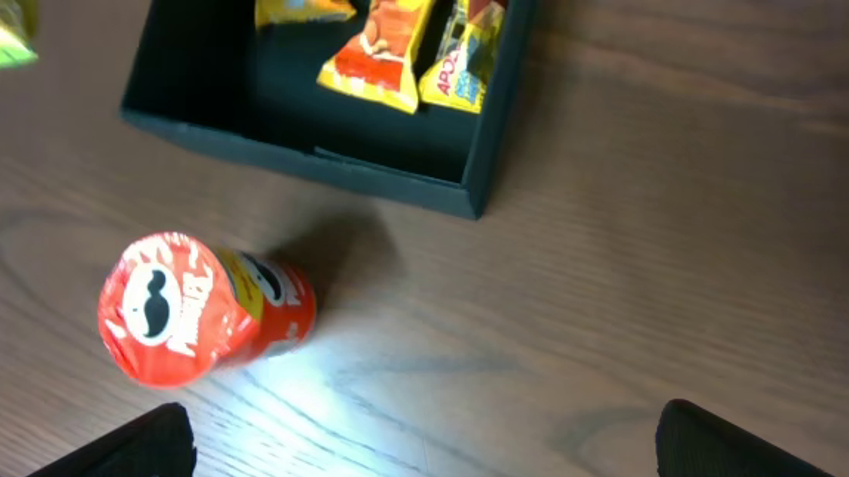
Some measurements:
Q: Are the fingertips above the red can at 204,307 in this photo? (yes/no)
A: No.
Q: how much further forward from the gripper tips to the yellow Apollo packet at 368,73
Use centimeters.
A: The yellow Apollo packet at 368,73: 23.8 cm.
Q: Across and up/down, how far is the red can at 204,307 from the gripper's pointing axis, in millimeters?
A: The sideways and vertical offset from the gripper's axis to the red can at 204,307 is 98 mm to the left and 38 mm down.
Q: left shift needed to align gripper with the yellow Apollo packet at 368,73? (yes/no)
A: yes
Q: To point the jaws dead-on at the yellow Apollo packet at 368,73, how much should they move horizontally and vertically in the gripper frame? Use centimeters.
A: It's 3.1 cm to the left and 5.6 cm up in the gripper's frame.
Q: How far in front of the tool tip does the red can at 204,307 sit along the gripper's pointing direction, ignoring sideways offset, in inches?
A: Still 4.6 in.
